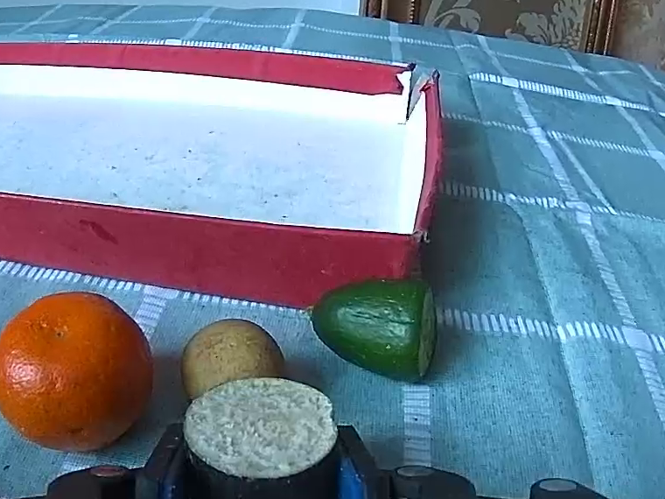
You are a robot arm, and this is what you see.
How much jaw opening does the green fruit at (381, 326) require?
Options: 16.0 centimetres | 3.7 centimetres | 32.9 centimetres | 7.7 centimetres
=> 3.7 centimetres
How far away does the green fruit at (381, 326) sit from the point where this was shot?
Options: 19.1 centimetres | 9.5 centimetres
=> 19.1 centimetres
